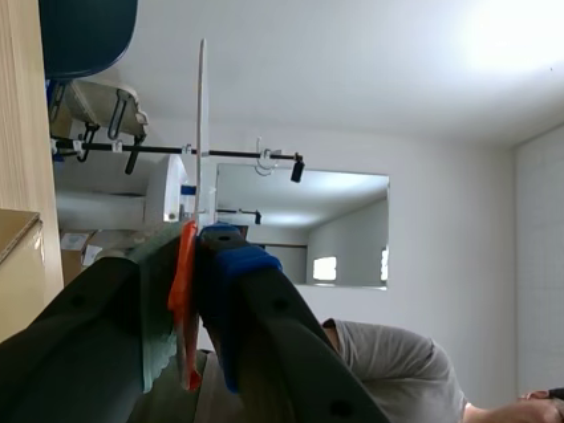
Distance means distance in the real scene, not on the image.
[request] Find the distance between point (128, 203) and point (157, 35).
[reply] Around 0.85 m.
[request] If you measured straight from point (556, 29) to point (477, 378) with a ruler, what would you get?
[reply] Around 1.62 m.
[request] Can you tell how far point (556, 29) is from the camera?
[reply] Around 1.67 m.
[request] What's the z-distance of point (86, 66) from the camera?
[reply] Around 0.55 m.
[request] From where the camera sits, does point (0, 413) lie nearer than point (479, 220)? (yes/no)
[reply] Yes.
